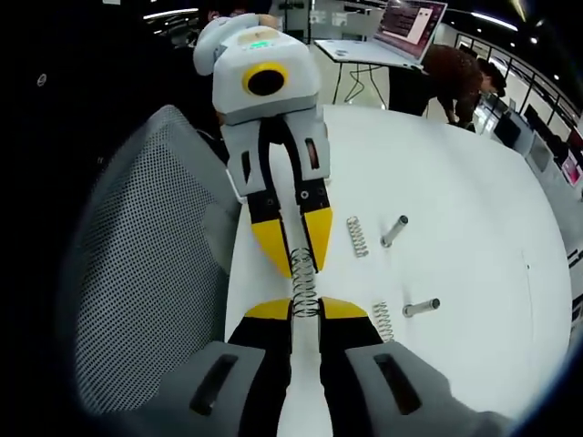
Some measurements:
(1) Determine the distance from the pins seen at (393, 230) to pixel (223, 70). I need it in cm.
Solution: 22.1 centimeters.
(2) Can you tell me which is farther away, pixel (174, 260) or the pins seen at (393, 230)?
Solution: The pins seen at (393, 230).
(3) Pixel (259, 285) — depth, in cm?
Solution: 21.3 centimeters.
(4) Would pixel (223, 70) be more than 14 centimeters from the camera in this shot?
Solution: No.
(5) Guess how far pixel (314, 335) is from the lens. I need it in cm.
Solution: 18.0 centimeters.
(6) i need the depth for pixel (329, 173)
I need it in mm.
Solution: 142 millimeters.
